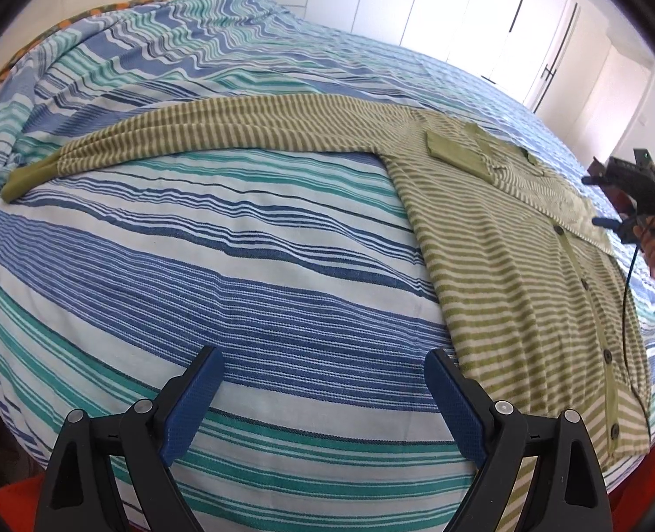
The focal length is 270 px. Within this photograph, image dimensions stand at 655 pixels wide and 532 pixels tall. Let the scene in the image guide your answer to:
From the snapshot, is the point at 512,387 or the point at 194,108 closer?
the point at 512,387

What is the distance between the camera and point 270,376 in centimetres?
10.4

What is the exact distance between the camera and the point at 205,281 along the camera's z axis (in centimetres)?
12.4

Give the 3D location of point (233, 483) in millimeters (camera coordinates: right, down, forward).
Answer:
(-36, 84, 74)

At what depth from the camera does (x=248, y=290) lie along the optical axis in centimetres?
12.7

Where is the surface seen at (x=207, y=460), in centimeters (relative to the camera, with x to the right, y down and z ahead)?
(-4.6, 7.5, 7.7)

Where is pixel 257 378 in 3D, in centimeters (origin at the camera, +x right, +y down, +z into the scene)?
(-2.9, 4.6, 10.2)

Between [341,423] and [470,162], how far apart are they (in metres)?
0.320

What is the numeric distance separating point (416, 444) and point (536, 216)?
0.304m

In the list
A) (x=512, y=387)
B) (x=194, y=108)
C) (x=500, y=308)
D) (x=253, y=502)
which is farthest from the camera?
(x=194, y=108)

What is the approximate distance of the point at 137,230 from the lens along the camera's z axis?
0.444 feet

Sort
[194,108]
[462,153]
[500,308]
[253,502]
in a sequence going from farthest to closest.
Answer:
[462,153]
[194,108]
[500,308]
[253,502]

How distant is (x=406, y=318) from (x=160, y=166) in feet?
0.700

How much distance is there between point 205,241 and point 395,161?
0.607 feet

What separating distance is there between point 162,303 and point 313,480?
10.4cm

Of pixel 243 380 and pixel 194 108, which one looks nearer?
pixel 243 380

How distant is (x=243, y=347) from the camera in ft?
0.356

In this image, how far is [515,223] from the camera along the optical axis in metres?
0.231

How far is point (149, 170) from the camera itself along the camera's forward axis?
175 millimetres

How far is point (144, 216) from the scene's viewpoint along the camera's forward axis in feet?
0.468

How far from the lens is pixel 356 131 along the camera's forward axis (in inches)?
10.29

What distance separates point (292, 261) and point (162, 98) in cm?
30.9

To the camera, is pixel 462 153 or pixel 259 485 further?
pixel 462 153
